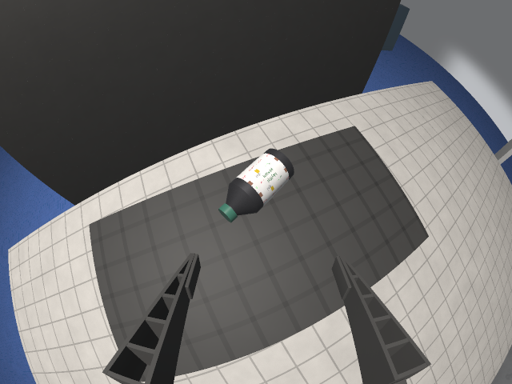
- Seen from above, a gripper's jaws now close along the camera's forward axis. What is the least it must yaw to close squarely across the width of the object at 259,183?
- 48 deg
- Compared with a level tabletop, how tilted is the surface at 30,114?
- 90 deg
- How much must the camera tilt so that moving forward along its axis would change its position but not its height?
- 64 deg
